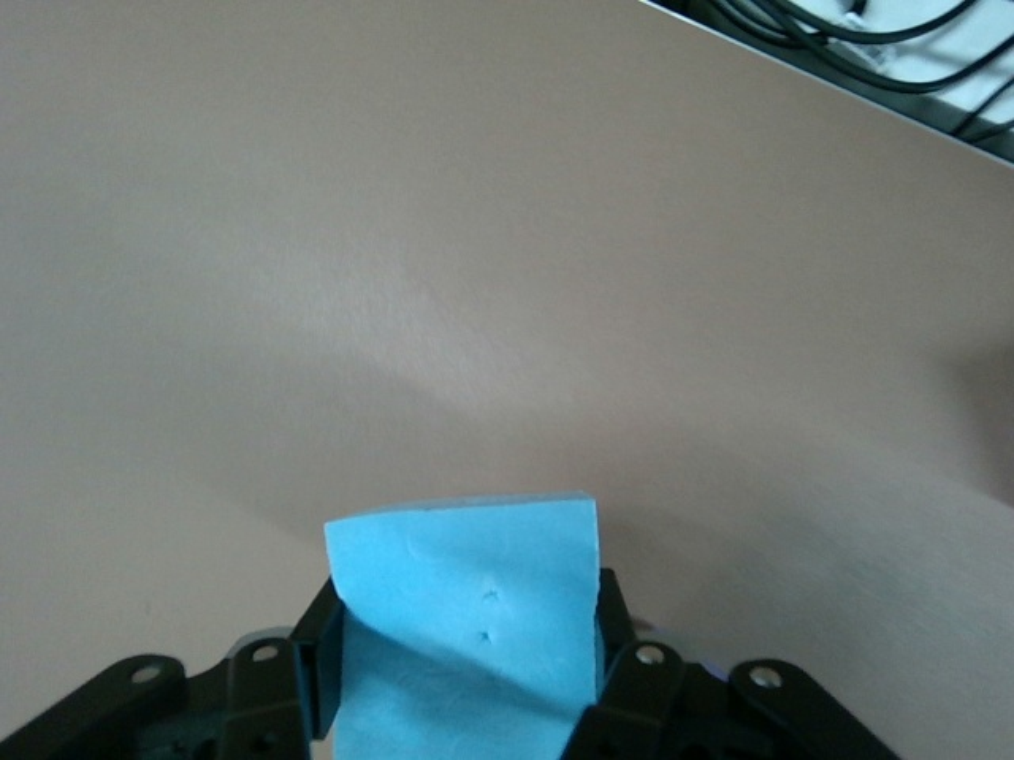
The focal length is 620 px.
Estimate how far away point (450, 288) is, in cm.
27.1
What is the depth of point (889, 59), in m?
0.267
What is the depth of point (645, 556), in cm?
26.1
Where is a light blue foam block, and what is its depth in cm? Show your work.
Position in the image: (469, 594)
Edges: (344, 636), (594, 625)
Span in pixels = √((594 − 344)² + (636 − 625)²) = 250 px
Real span ≈ 5.6 cm
Distance from the camera = focal length × real span ÷ span in pixels = 620 × 5.6 ÷ 250 = 13.9 cm
